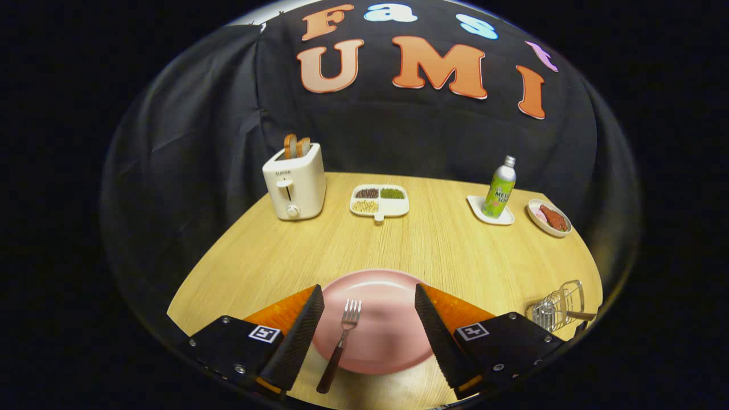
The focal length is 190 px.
The distance between the lens and point (363, 98) is 61.2 centimetres.
Measured in 3D, the distance from the pink plate located at (387, 336) to the fork located at (340, 341) is 7.1 centimetres.
Looking through the camera, the fork located at (340, 341) is about 20.9 centimetres away.
The depth at the pink plate located at (387, 336) is 22.1 centimetres.
Of point (396, 314) and point (441, 281), the shallower in depth is point (396, 314).
Of point (260, 158) and point (346, 316), the more remote from the camera is point (260, 158).
From where the picture was taken, point (476, 181) is about 72.0 centimetres away.
